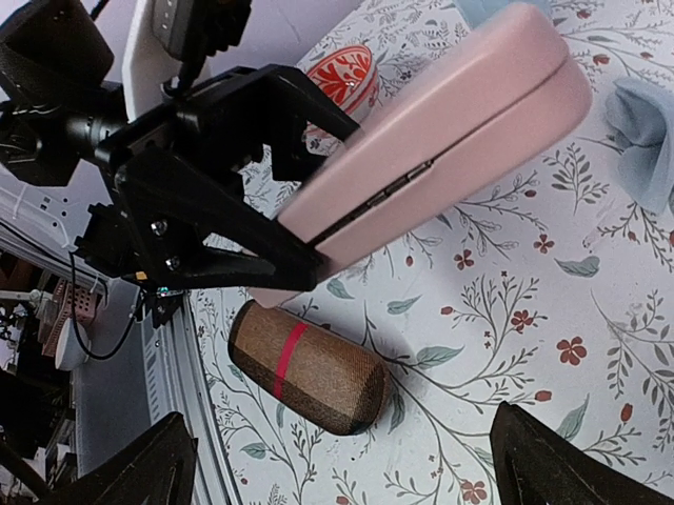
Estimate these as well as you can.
What's the range from the camera to pixel (298, 276) (cm)? 12.6 cm
What is the depth value of pixel (117, 23) (cm)? 42.3 cm
distance from camera to pixel (364, 139) (cm)? 9.2 cm
Work out how far pixel (364, 139) is from pixel (298, 276). Answer in cm. 5.5 cm
Which is the more faraway one, pixel (257, 427) or pixel (336, 365)? pixel (257, 427)
